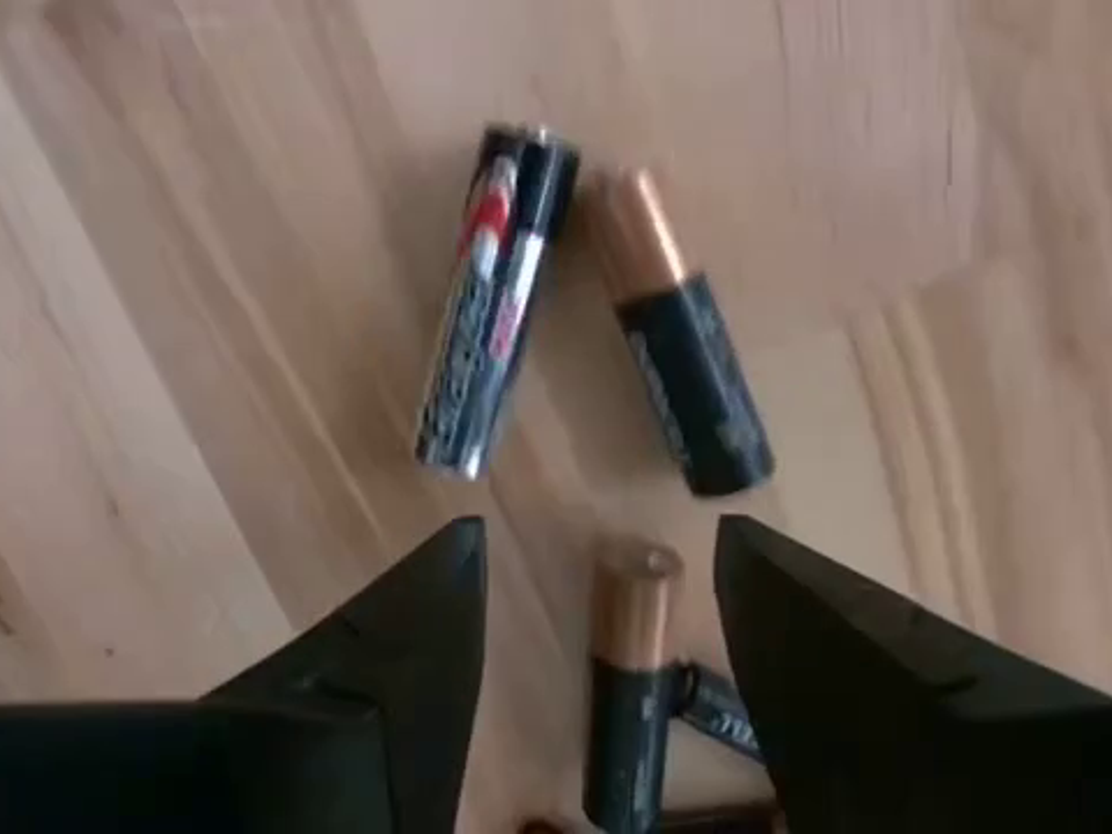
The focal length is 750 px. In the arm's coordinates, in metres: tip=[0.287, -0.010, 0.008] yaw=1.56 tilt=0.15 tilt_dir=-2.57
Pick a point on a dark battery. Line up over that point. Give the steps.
Dark battery: at (522, 177)
Spot straight below the gripper: (608, 502)
Offset right in the picture ≈ -0.014 m
Offset up in the picture ≈ 0.052 m
Picture right, in the arm's axes = (cos(yaw), sin(yaw)) = (cos(1.56), sin(1.56)) = (0.011, 1.000)
Picture up, in the arm's axes = (-sin(yaw), cos(yaw)) = (-1.000, 0.011)
Move = offset right · picture right + offset up · picture up = -0.014 · (0.011, 1.000) + 0.052 · (-1.000, 0.011) = (-0.052, -0.013) m
Target = tip + move = (0.287, -0.010) + (-0.052, -0.013) = (0.235, -0.023) m
Length of the move = √((-0.052)² + (-0.013)²) = 0.054 m
Already lined up (within 0.02 m)? 0.054 ≥ 0.02, so no
